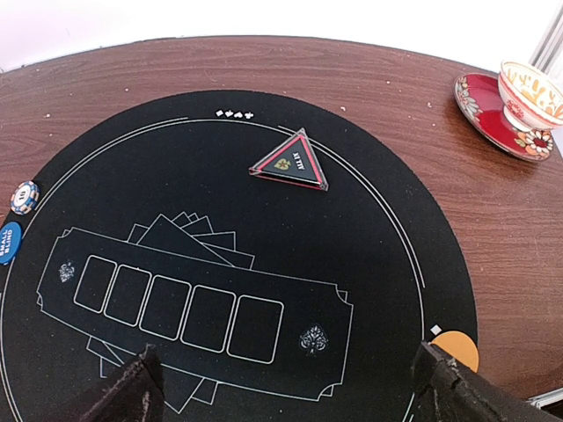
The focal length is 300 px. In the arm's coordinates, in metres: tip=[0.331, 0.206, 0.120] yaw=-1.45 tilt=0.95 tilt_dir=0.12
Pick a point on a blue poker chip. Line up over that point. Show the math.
Blue poker chip: pixel (26, 195)
Going straight down, the gripper lands at: (292, 369)
Error right in the image ≈ -0.289 m
Error up in the image ≈ 0.140 m
Image right, in the arm's axes = (cos(yaw), sin(yaw)) = (cos(-1.45), sin(-1.45)) = (0.121, -0.993)
Image up, in the arm's axes = (-sin(yaw), cos(yaw)) = (0.993, 0.121)
Move = error right × image right + error up × image up = -0.289 × (0.121, -0.993) + 0.140 × (0.993, 0.121) = (0.104, 0.304) m
Target = tip + move = (0.331, 0.206) + (0.104, 0.304) = (0.435, 0.510) m
Length of the move = √(0.104² + 0.304²) = 0.321 m
Lined up before the move (within 0.02 m)? 0.321 ≥ 0.02, so no
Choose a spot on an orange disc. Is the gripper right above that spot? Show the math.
Orange disc: pixel (456, 343)
Going straight down, the gripper lands at: (292, 369)
Error right in the image ≈ 0.124 m
Error up in the image ≈ 0.006 m
Image right, in the arm's axes = (cos(yaw), sin(yaw)) = (cos(-1.45), sin(-1.45)) = (0.121, -0.993)
Image up, in the arm's axes = (-sin(yaw), cos(yaw)) = (0.993, 0.121)
Move = error right × image right + error up × image up = 0.124 × (0.121, -0.993) + 0.006 × (0.993, 0.121) = (0.021, -0.122) m
Target = tip + move = (0.331, 0.206) + (0.021, -0.122) = (0.352, 0.084) m
Length of the move = √(0.021² + (-0.122)²) = 0.124 m
Lined up (within 0.02 m)? 0.124 ≥ 0.02, so no
